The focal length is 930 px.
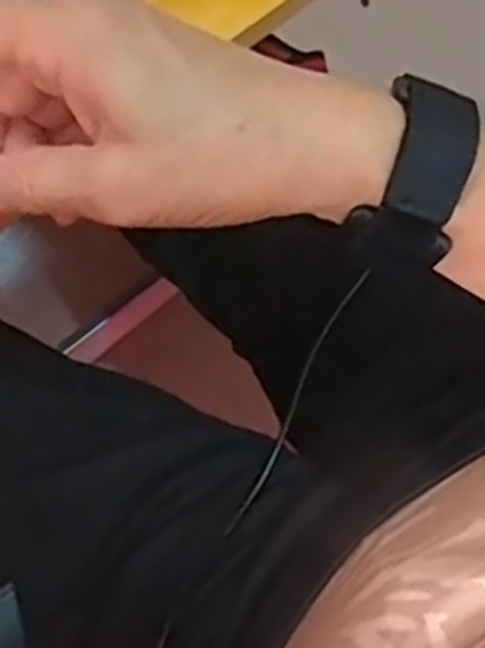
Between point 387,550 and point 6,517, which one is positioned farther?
point 6,517

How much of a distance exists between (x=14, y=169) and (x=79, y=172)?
0.096 feet

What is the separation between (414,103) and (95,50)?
3.68 inches

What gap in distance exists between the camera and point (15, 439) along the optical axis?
17.55 inches

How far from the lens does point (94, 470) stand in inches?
17.58

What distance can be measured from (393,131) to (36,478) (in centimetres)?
25.3

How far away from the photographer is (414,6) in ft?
3.572

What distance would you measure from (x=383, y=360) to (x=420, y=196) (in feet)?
0.622

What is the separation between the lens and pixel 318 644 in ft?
1.057

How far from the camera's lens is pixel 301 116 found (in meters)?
0.269

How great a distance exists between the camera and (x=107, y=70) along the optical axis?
264mm

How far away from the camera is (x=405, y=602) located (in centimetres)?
30.3

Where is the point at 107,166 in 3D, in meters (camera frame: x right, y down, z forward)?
(-0.039, -0.045, 0.271)

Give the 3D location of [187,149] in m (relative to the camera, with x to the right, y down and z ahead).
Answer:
(-0.016, -0.050, 0.269)

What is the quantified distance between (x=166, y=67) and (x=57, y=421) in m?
0.233

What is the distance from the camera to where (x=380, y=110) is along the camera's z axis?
0.905 ft

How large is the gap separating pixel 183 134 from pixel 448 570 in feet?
0.533

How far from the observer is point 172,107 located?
0.266 metres

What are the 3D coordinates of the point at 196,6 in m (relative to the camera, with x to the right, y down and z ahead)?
(-0.023, -0.160, 0.473)
